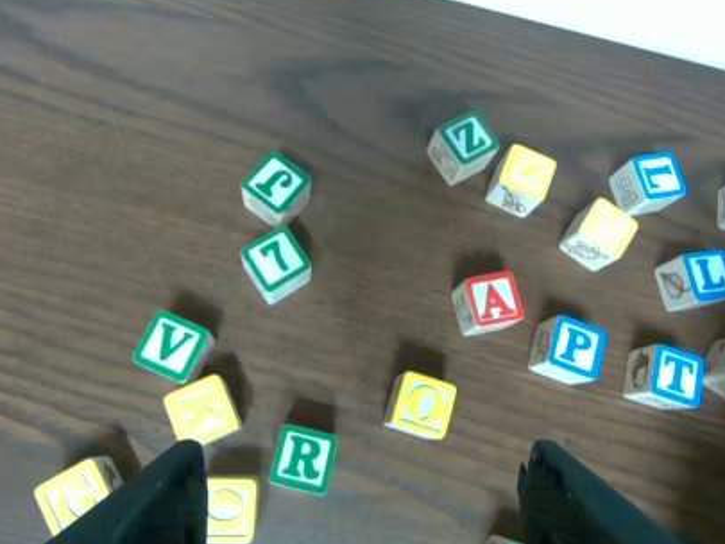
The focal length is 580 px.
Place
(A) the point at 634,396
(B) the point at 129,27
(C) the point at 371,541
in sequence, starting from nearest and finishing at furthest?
(C) the point at 371,541
(A) the point at 634,396
(B) the point at 129,27

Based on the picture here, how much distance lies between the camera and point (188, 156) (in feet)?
1.20

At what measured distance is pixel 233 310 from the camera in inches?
13.47

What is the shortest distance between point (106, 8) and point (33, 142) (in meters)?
0.11

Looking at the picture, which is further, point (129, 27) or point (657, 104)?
point (657, 104)

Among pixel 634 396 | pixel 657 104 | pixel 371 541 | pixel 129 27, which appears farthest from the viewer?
pixel 657 104

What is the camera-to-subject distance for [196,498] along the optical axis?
3.63 inches

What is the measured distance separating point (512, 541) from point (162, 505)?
0.959ft

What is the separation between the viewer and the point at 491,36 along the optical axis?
418mm

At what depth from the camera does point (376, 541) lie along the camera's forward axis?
317 millimetres

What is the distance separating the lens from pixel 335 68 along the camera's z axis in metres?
0.40

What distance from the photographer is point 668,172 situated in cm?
36.9

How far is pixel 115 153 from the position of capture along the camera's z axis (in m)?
0.36

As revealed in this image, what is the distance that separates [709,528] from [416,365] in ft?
0.65

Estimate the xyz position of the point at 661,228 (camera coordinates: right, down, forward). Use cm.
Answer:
(20.2, -3.0, 39.2)

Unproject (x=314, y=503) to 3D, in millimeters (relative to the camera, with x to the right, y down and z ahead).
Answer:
(-27, 127, 319)

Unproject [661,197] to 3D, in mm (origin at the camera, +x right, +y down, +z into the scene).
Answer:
(187, -47, 364)

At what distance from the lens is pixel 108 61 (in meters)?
0.38

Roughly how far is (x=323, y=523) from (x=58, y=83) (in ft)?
1.03

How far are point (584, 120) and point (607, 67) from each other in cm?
5.2

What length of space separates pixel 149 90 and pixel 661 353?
35.3 centimetres

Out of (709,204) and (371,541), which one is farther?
(709,204)

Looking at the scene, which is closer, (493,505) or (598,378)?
(493,505)
